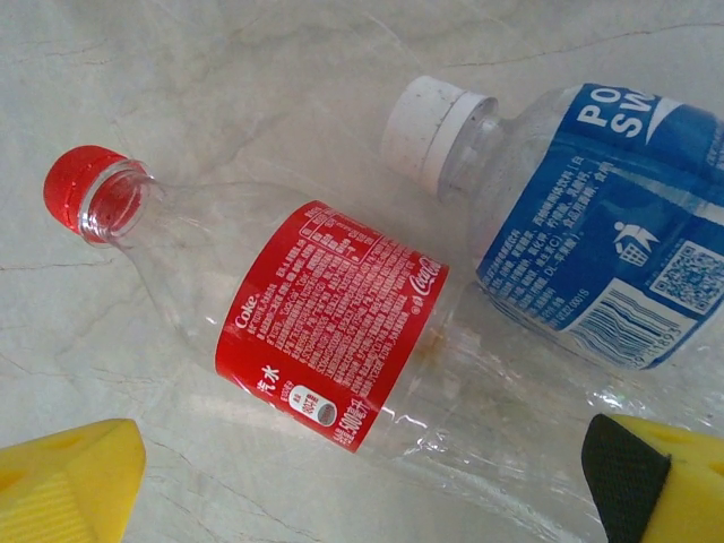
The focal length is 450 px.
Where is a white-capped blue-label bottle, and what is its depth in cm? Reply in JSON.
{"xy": [589, 236], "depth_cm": 9.4}
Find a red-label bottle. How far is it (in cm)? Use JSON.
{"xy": [328, 328], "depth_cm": 10.9}
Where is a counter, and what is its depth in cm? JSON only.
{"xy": [226, 101], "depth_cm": 17.0}
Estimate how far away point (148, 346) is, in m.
0.194
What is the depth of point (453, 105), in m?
0.120
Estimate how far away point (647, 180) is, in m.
0.089
